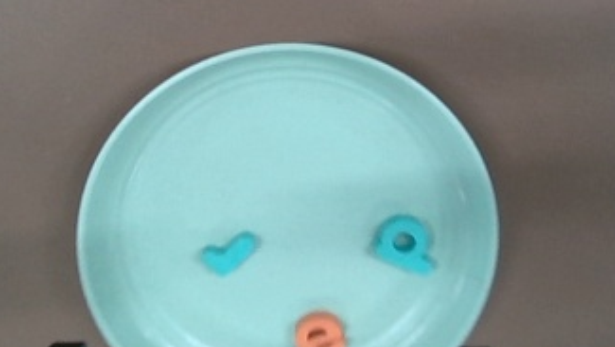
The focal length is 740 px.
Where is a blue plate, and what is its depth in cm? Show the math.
Location: (286, 186)
Edge pixels: (78, 237), (496, 237)
Span in the image = 496 - 78 = 418 px
Actual span ≈ 19.7 cm
Distance from the camera = focal length · actual span / span in the image = 740 · 19.7 / 418 = 34.9 cm
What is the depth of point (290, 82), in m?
0.34
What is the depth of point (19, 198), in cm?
35.9
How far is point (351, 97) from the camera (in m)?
0.35
